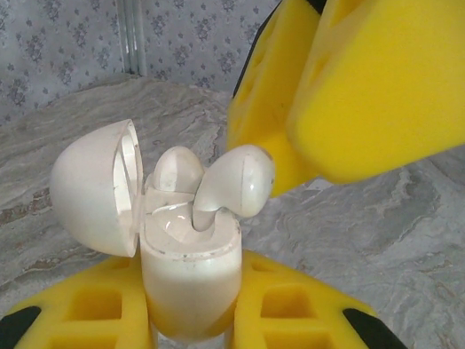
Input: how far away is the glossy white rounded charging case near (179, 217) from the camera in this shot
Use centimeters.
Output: 7.3
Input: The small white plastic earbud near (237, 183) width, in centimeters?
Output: 1.7
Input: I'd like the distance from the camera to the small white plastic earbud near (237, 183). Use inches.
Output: 2.6
